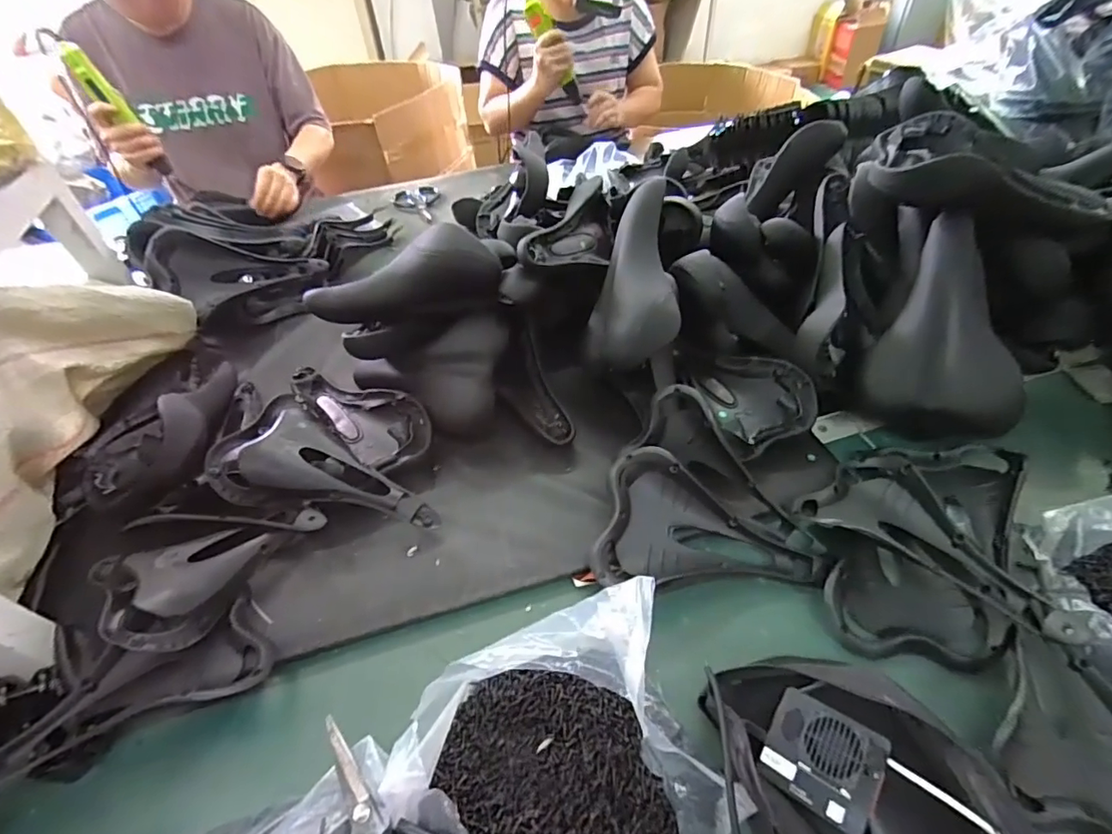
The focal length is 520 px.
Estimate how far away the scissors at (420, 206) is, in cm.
121.6
